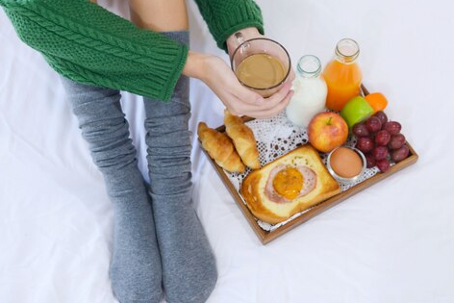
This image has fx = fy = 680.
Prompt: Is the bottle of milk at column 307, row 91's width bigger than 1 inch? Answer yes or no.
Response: Yes.

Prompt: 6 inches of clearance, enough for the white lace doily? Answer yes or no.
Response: No.

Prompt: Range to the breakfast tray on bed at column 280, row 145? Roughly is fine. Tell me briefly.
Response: I'd estimate 45 inches.

